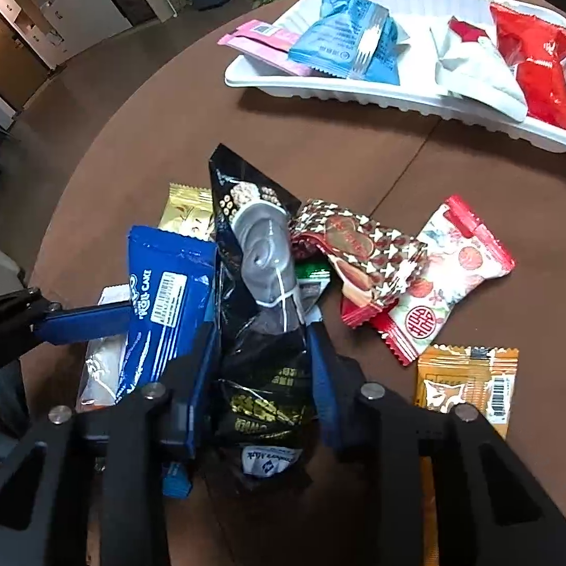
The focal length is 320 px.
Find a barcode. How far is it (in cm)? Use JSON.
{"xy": [171, 287], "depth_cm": 12.9}
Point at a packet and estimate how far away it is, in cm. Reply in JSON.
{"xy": [351, 26], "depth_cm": 17.0}
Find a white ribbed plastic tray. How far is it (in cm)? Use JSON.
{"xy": [415, 7], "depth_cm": 21.5}
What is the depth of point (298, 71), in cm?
19.4
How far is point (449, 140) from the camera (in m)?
0.145
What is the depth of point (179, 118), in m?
0.263
